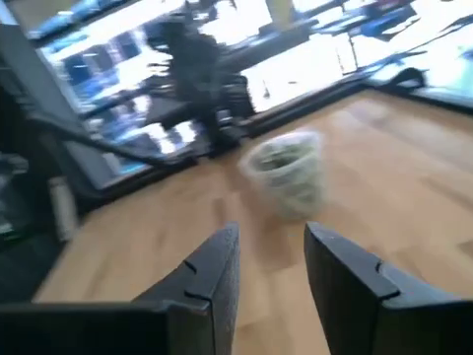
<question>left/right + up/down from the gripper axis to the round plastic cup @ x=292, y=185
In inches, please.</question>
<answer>1.9 in to the right, 3.4 in down</answer>
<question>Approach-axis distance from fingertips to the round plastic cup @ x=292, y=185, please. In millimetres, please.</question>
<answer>260 mm</answer>
